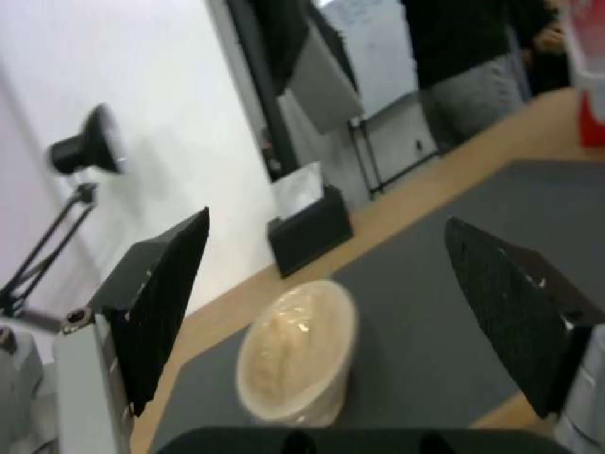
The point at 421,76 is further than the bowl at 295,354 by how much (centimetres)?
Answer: 84.1 cm
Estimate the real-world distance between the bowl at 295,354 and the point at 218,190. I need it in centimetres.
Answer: 53.2 cm
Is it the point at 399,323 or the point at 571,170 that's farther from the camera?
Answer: The point at 571,170
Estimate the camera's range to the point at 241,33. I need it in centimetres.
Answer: 93.3 cm
